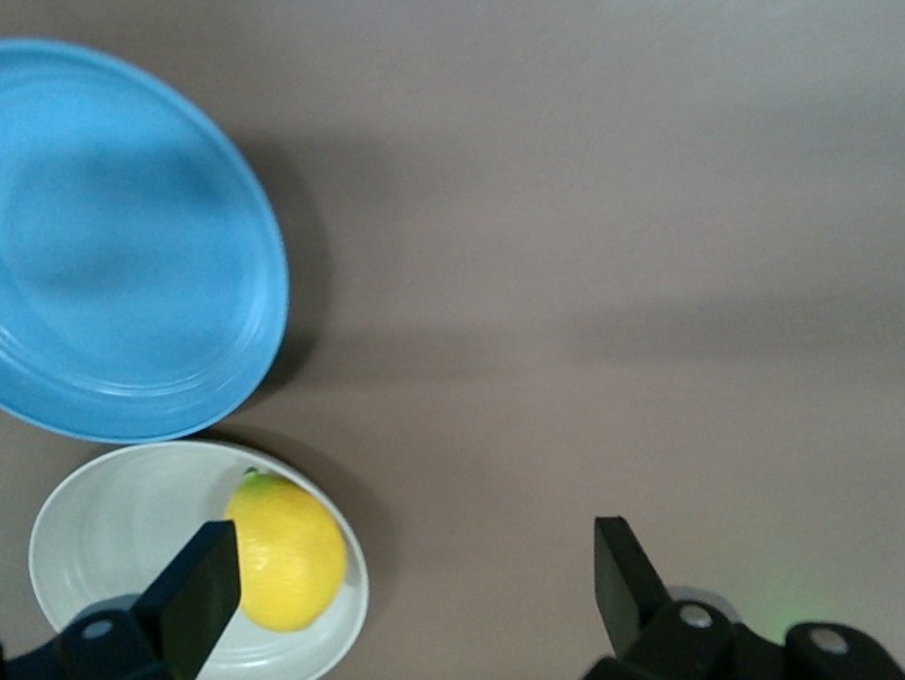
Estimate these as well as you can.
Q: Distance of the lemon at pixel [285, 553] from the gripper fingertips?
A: 18.4 centimetres
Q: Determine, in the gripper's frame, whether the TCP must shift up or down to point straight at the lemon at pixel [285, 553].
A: down
